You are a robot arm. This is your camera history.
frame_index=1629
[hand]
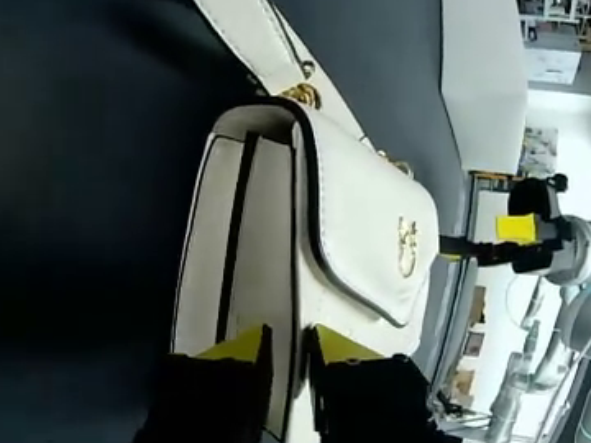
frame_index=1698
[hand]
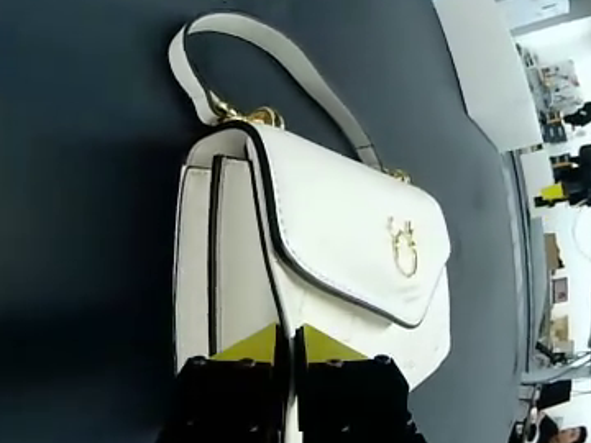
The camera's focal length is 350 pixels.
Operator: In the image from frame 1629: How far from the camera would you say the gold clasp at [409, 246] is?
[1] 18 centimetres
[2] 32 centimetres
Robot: 1
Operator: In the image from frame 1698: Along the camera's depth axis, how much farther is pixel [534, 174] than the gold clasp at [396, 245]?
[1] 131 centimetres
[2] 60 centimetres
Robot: 1
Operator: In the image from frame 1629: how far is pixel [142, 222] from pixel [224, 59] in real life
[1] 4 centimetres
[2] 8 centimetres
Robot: 2
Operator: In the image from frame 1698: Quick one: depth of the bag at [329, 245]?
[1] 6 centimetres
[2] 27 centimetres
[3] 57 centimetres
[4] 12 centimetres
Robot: 4
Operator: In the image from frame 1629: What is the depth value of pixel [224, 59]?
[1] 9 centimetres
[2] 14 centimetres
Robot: 2
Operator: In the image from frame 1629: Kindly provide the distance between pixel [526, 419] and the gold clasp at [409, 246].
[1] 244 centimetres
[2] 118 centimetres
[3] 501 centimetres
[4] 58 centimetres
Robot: 3
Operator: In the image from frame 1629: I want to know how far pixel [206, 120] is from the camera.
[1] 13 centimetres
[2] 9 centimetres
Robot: 1
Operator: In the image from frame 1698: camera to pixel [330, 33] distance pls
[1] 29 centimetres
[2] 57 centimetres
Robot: 1
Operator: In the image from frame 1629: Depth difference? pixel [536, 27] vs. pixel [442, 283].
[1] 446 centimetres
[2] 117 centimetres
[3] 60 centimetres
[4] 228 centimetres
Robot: 4
